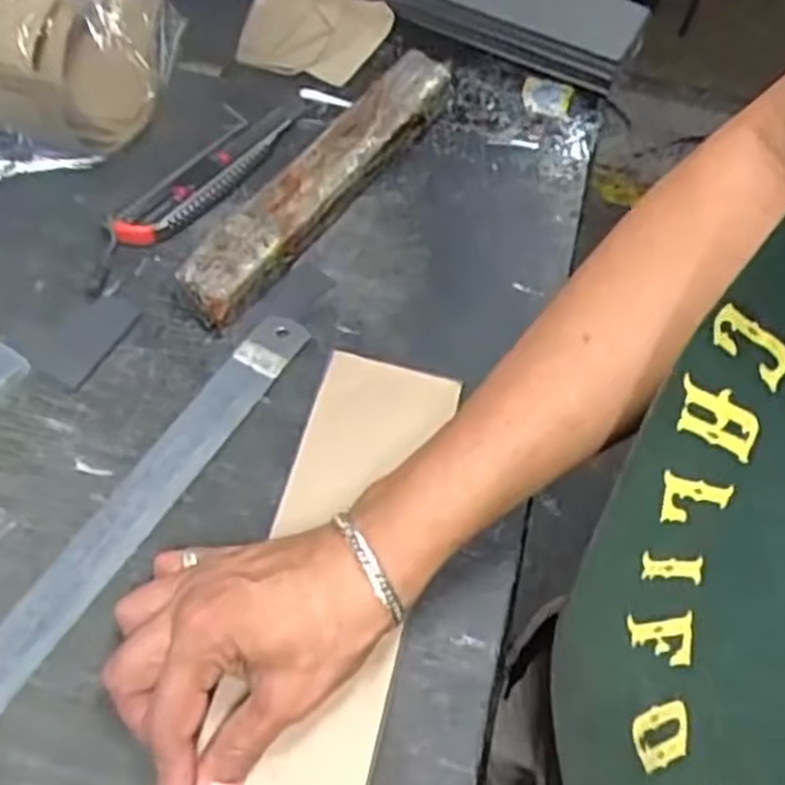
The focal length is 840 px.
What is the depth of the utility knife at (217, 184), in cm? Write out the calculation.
Edge pixels: (119, 244), (304, 107)
Physical size across the view ≈ 15.7 cm
Apparent size = √((304 - 119)² + (244 - 107)²) = 230 px
Depth = focal length × physical size / apparent size = 840 × 15.7 / 230 = 57.3 cm
